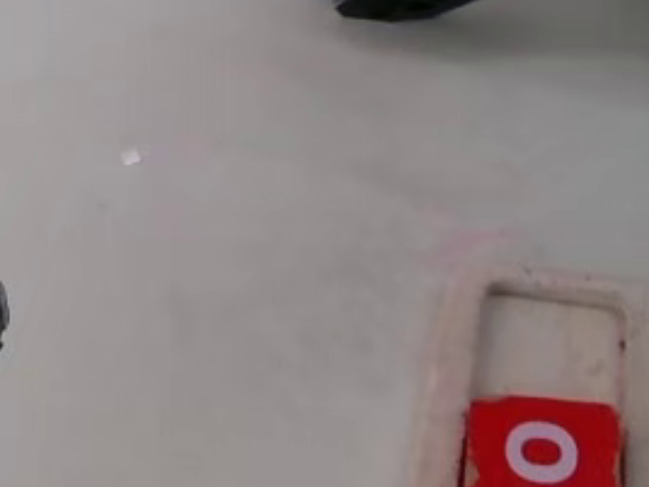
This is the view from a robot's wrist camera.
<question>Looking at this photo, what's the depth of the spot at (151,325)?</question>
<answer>234 millimetres or so.</answer>
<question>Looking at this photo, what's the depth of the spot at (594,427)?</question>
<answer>201 millimetres or so.</answer>
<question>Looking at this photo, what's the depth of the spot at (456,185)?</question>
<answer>256 millimetres or so.</answer>
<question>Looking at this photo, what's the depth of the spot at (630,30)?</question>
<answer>287 millimetres or so.</answer>
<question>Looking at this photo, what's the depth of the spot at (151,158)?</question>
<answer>267 millimetres or so.</answer>
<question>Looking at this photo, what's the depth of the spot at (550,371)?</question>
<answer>222 millimetres or so.</answer>
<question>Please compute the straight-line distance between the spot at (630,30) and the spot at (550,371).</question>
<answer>About 119 millimetres.</answer>
